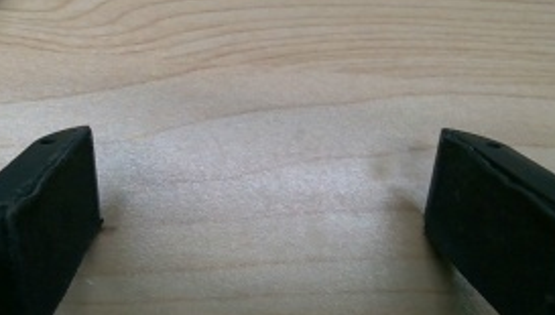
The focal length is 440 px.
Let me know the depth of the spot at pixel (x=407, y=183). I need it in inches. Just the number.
4
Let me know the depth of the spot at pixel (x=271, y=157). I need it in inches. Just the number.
4
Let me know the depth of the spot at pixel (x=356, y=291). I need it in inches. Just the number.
4
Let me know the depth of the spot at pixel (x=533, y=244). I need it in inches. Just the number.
3
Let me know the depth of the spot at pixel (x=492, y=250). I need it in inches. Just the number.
3
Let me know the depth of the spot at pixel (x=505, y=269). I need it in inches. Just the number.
3
